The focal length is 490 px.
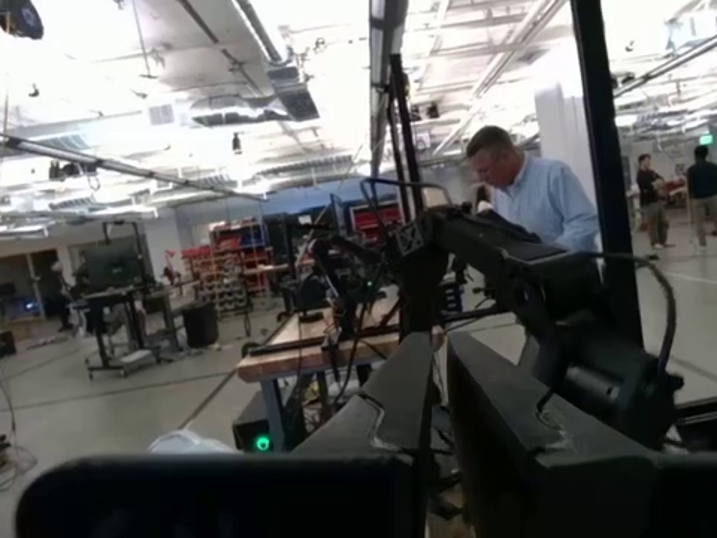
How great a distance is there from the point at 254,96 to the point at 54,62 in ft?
5.476

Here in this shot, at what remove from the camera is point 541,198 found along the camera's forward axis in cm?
173.6

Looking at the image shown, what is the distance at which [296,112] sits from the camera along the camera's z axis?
4904 mm

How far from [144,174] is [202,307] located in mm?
1566

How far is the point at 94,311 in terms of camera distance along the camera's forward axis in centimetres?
533.3

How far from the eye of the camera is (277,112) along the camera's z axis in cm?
506.6

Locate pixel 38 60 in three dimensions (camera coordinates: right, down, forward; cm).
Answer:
(-248.6, -162.5, 399.5)

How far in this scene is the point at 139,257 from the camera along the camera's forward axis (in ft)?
17.868

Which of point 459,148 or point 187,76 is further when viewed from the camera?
point 459,148

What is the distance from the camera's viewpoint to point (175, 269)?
5.661 metres

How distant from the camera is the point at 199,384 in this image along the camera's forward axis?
4409mm

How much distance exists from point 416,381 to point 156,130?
5807mm

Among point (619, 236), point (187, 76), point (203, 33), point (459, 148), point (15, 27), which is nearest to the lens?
point (619, 236)

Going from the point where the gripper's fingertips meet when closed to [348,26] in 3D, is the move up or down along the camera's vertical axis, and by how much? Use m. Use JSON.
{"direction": "up", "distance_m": 1.992}

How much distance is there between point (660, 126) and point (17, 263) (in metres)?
7.024

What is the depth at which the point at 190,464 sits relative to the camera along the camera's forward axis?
0.114 feet

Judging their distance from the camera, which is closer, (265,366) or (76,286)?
(265,366)

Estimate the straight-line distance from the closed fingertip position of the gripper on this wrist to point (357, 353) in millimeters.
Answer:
1697

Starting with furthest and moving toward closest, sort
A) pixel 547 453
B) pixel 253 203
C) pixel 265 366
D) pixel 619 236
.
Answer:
1. pixel 253 203
2. pixel 265 366
3. pixel 619 236
4. pixel 547 453

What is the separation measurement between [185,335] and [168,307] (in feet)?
1.199

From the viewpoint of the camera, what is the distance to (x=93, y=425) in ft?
12.747

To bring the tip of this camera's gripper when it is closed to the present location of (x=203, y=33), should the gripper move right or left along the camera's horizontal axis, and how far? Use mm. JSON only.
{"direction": "left", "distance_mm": 1231}

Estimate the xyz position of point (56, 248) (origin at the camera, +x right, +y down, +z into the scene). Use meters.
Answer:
(-3.273, -0.218, 5.544)

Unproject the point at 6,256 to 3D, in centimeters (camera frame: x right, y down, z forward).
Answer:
(-365.2, -13.1, 535.6)

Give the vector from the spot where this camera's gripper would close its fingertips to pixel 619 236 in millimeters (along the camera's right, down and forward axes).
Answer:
(369, -68, 581)

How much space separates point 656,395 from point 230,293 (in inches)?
218.88
